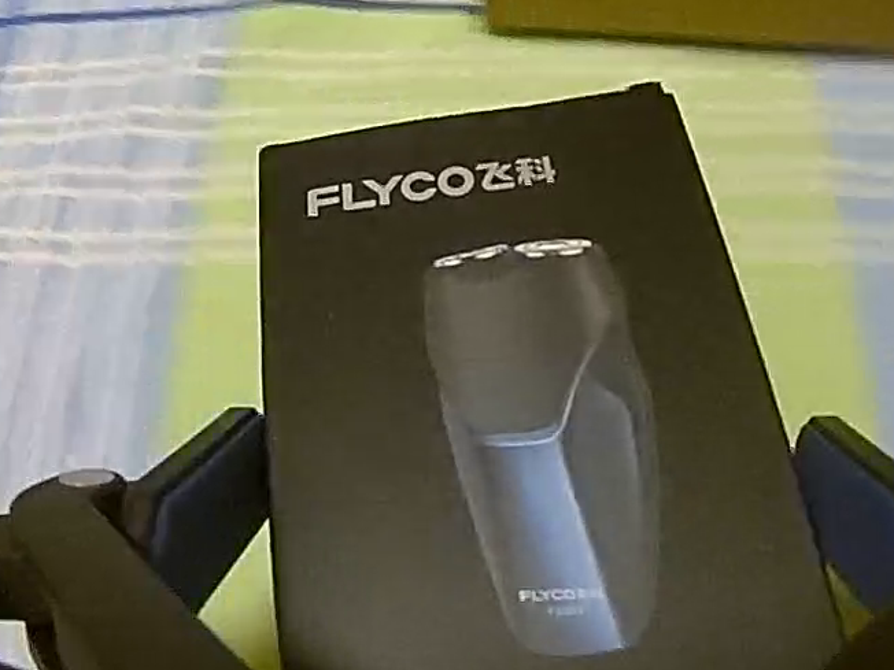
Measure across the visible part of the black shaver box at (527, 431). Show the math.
Real span ≈ 6.8 cm
Edges: (271, 473), (771, 393)
Span in the image = sqrt((771 - 271)^2 + (473 - 393)^2) = 506 px
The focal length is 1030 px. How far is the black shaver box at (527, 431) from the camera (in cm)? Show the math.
Depth = focal length * real span / span in the image = 1030 * 6.8 / 506 = 13.8 cm
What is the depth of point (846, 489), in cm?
12.2
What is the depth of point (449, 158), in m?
0.16
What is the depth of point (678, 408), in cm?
13.3
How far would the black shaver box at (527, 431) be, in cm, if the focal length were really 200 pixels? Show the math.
Depth = focal length * real span / span in the image = 200 * 6.8 / 506 = 2.7 cm
